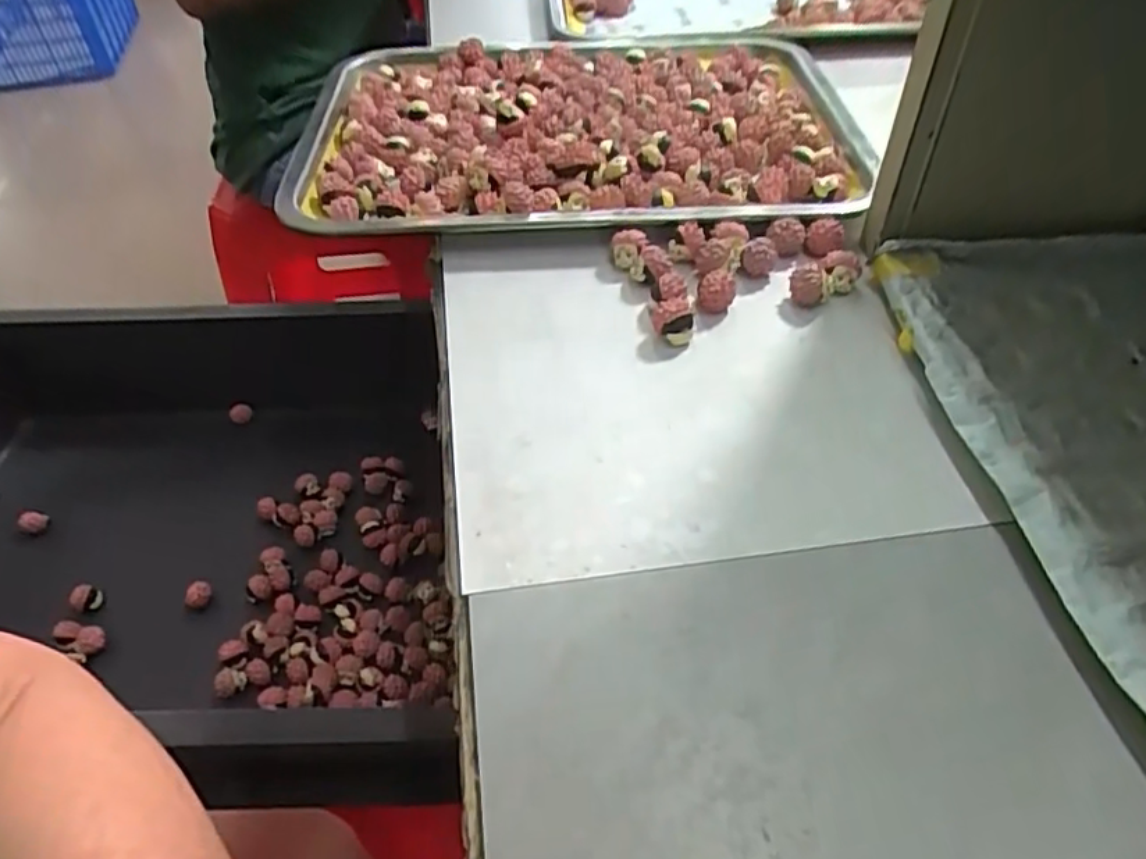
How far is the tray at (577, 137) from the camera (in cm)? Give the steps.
Opposite edges: (287, 172), (874, 151)
Actual size ≈ 40.9 cm
Size in the image = √((874 − 287)² + (172 − 151)²) = 587 px
Focal length ≈ 780 px
Distance from the camera = focal length × actual size / size in the image = 780 × 40.9 / 587 = 54.3 cm
